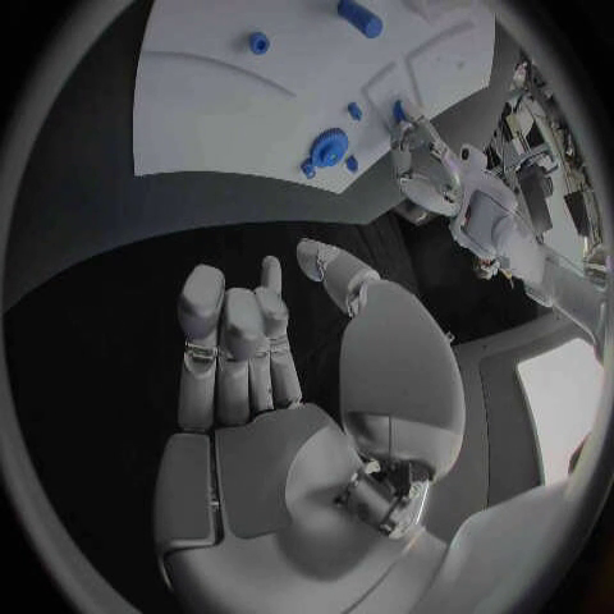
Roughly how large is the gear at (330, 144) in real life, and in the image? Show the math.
Actual size ≈ 4.5 cm
Endpoints: (330, 129), (330, 165)
Size in the image = 165 - 129 = 36 px
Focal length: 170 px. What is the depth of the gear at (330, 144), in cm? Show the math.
Depth = focal length * actual size / size in the image = 170 * 4.5 / 36 = 21.2 cm
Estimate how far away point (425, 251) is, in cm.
221.8
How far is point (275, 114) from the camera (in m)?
0.143
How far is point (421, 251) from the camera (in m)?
2.258
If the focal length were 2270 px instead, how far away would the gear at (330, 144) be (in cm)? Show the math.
Depth = focal length * actual size / size in the image = 2270 * 4.5 / 36 = 283.8 cm
